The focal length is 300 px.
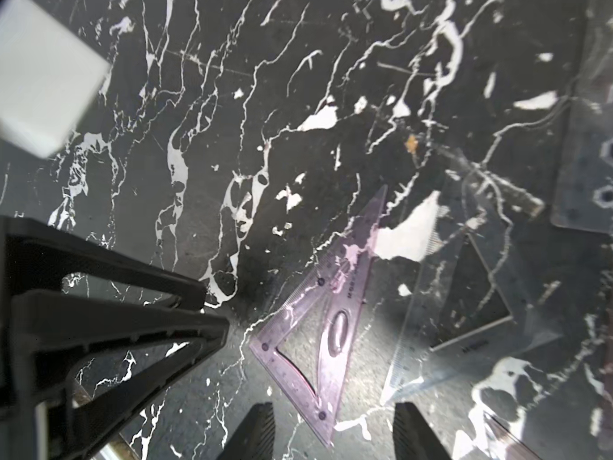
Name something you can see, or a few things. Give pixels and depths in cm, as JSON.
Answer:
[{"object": "purple set square", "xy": [327, 309], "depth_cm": 16.0}]

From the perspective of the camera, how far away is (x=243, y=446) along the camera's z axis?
7.3 centimetres

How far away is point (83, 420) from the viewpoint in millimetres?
115

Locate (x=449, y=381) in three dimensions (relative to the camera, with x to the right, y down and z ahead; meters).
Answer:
(0.068, 0.068, 0.134)

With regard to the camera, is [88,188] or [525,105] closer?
[525,105]

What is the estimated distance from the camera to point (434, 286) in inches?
5.43

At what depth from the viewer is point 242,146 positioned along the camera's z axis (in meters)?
0.19

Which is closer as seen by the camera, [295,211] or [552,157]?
[552,157]

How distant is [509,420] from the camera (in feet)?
0.40

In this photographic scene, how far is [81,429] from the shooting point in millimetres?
113

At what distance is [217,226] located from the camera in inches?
7.53

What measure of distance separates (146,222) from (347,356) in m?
0.16

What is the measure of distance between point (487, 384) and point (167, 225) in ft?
0.67

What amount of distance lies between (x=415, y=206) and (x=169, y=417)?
0.20 meters

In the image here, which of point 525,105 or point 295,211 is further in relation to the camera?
point 295,211

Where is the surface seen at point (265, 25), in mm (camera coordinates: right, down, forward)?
(-22, -109, 182)

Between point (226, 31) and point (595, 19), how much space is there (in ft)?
0.61

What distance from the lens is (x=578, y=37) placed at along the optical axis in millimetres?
119
